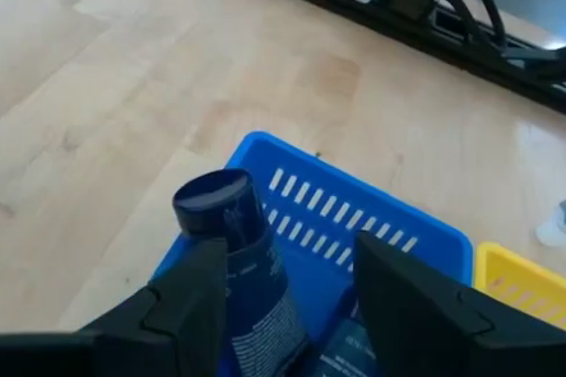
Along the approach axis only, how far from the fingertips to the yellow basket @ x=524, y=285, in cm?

5.9

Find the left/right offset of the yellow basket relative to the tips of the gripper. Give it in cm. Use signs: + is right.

+11.3

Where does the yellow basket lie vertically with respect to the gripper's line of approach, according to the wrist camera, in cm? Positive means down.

+5.4

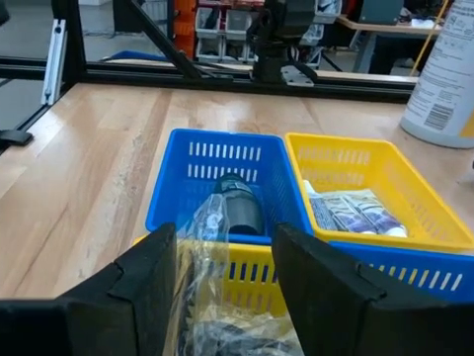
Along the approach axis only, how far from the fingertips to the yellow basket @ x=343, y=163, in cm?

22.8

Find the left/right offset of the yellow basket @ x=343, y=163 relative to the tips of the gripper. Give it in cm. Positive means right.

+15.0

